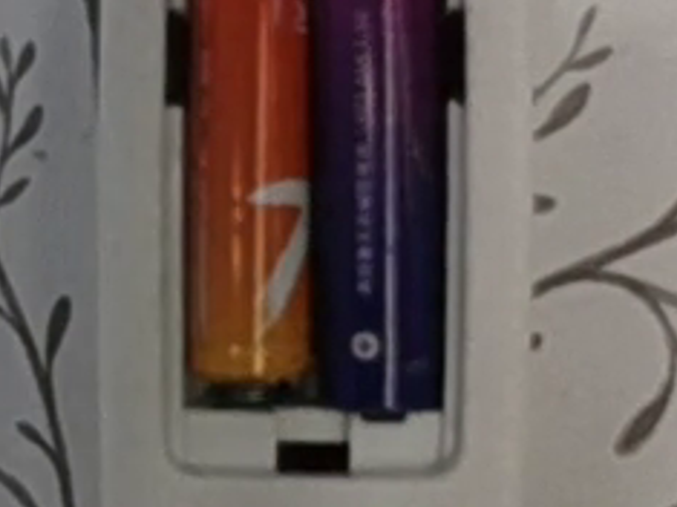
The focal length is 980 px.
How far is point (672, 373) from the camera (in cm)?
9.4
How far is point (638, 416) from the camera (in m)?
0.09
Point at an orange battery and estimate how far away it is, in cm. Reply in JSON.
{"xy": [246, 122], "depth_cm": 7.7}
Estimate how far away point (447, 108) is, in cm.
7.7
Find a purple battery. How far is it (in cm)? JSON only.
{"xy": [381, 136], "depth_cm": 7.6}
